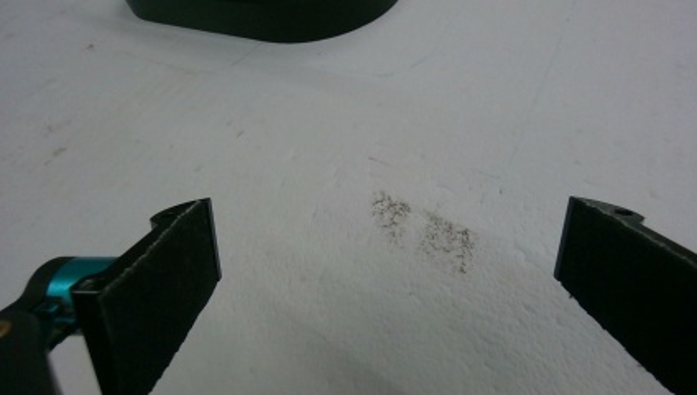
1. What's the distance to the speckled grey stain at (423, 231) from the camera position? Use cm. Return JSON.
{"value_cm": 15.8}
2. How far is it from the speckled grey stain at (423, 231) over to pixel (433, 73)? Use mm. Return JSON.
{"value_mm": 115}
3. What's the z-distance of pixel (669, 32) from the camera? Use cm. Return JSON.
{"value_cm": 21.1}
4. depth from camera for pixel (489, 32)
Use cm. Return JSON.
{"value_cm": 24.1}
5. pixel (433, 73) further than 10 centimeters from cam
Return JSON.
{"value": true}
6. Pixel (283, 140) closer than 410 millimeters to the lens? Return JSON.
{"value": true}
